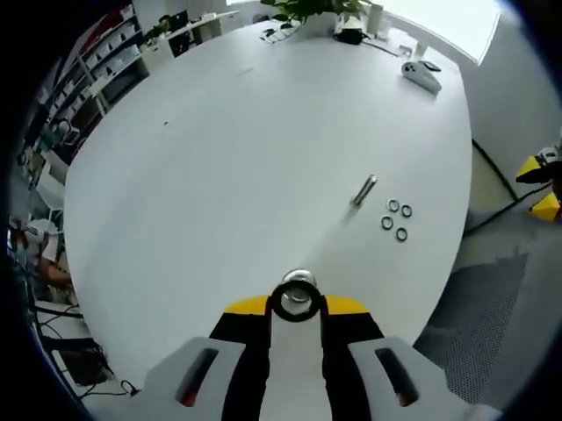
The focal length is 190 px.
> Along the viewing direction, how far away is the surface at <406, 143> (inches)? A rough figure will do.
I'd estimate 11 inches.
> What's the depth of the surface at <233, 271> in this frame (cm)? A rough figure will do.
Around 21 centimeters.
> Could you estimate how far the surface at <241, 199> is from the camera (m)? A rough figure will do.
Depth: 0.24 meters.
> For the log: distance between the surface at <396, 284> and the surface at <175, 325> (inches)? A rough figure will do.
Just about 12 inches.
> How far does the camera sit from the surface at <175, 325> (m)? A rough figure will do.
0.18 meters.
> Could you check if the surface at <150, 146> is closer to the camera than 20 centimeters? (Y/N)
N
